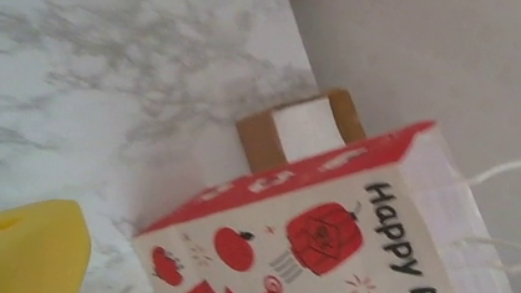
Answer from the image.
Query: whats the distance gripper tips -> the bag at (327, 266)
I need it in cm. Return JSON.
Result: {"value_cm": 26}
